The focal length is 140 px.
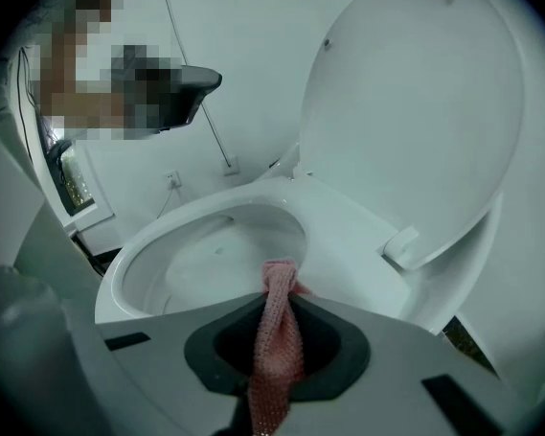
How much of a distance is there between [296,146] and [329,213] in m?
0.237

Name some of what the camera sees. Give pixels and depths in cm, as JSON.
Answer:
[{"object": "toilet seat", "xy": [356, 251], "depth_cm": 13.4}]

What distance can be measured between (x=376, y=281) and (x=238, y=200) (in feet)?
0.908

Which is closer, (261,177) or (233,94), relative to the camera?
(261,177)

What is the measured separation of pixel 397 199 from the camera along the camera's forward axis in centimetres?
14.1

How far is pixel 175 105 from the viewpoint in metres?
0.191

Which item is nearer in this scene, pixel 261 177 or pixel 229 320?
pixel 229 320

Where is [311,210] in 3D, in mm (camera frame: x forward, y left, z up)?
(212, -59, 12)

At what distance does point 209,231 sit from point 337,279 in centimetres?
33.1

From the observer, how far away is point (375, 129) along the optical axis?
0.158 meters

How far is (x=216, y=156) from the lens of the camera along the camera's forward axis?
2.461ft

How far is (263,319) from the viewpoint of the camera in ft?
0.276

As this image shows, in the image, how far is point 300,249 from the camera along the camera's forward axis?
0.298 metres

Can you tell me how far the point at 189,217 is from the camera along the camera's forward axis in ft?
0.920

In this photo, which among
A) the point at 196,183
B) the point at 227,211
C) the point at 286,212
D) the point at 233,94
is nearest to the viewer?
the point at 286,212

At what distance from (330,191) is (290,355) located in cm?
22.7

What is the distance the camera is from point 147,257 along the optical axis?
23.5cm

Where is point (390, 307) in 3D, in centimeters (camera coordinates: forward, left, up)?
(8.4, -9.4, -7.1)
